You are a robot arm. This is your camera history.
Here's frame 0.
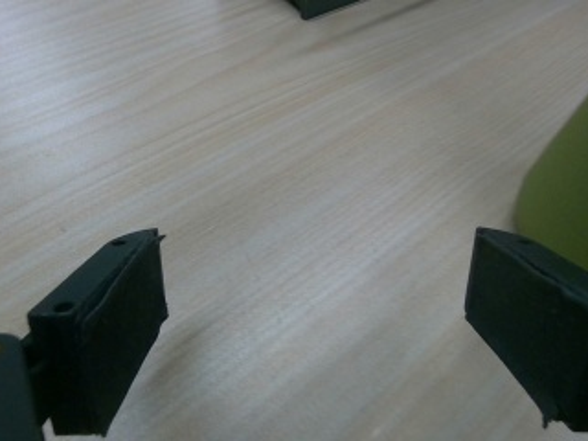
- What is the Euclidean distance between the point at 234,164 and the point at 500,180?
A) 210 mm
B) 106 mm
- B)
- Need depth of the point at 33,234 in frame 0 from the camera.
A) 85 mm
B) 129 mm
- B)
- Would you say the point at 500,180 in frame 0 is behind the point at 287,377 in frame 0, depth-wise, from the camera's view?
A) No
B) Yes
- B)
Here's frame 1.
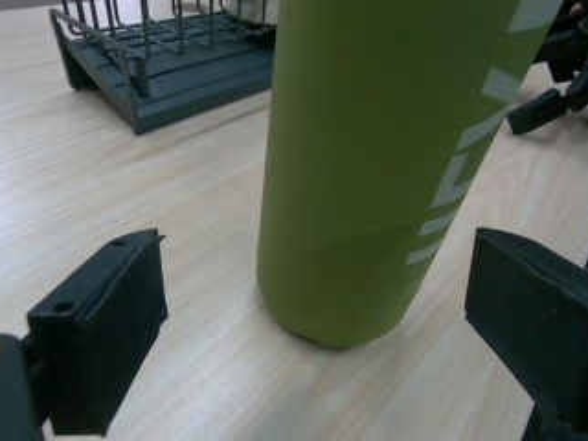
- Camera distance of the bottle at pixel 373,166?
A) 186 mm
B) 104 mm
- B)
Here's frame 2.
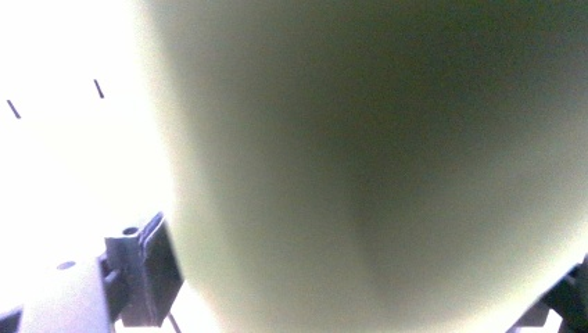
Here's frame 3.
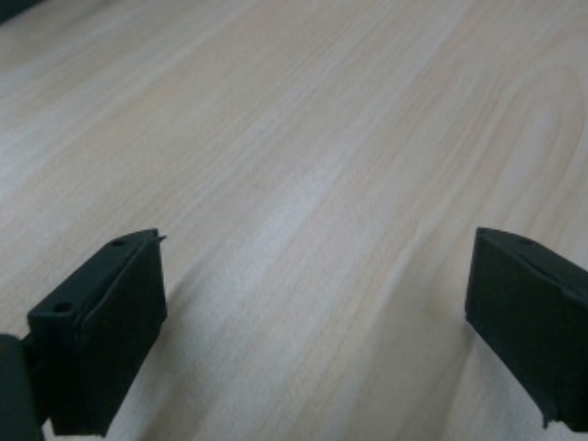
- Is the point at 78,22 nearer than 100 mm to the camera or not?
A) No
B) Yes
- A)
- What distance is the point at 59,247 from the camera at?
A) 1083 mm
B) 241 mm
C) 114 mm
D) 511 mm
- C)
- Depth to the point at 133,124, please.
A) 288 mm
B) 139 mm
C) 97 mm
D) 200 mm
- B)
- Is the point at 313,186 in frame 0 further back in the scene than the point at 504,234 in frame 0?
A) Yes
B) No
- A)
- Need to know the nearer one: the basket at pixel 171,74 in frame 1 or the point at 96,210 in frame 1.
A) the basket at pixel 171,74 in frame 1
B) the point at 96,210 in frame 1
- B)
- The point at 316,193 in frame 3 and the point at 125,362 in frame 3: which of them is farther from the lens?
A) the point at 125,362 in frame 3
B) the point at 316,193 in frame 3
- B)
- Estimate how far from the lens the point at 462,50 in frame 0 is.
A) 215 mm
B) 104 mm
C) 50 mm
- A)
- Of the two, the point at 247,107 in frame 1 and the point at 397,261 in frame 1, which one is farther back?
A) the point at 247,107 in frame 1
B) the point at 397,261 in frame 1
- A)
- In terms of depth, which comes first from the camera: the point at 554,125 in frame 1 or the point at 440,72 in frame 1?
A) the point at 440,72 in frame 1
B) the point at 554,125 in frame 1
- A)
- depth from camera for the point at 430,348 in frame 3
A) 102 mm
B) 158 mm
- A)
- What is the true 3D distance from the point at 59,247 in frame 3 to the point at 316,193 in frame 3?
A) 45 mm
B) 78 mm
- B)
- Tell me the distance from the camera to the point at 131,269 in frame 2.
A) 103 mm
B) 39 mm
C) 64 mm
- C)
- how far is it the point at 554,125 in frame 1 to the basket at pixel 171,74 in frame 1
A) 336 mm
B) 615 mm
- A)
